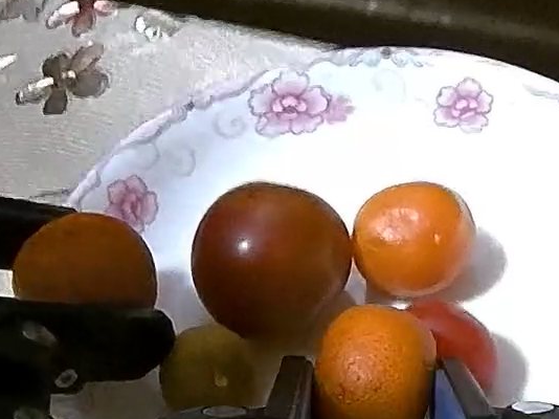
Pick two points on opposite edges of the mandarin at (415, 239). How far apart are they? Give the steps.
True size ~ 3.2 cm
Edges: (354, 256), (475, 224)
Size in the image = sqrt((475 - 354)**2 + (256 - 224)**2) = 125 px
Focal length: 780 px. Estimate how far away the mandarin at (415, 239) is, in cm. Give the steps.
Depth = focal length * true size / size in the image = 780 * 3.2 / 125 = 20.0 cm
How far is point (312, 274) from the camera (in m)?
0.188
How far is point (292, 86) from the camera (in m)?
0.249
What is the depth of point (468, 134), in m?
0.240
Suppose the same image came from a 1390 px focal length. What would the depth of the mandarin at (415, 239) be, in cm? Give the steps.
Depth = focal length * true size / size in the image = 1390 * 3.2 / 125 = 35.6 cm
